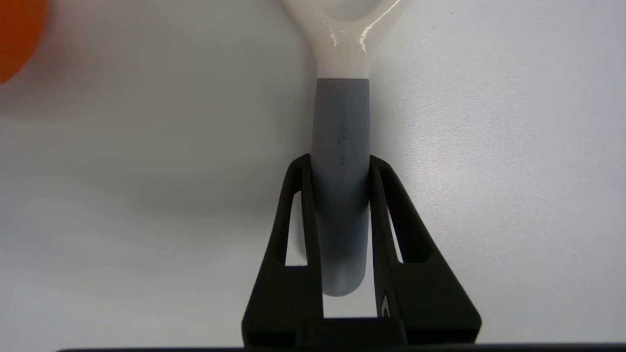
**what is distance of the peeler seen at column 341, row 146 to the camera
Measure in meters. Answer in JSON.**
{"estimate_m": 0.103}

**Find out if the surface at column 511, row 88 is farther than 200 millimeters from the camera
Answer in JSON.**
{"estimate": false}

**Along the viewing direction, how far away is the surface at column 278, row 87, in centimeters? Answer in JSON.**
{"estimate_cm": 11.6}

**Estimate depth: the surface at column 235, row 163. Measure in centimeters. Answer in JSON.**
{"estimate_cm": 12.6}

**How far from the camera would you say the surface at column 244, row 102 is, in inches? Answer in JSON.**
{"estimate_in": 4.6}

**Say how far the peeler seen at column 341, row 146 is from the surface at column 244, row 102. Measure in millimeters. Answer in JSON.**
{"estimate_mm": 42}

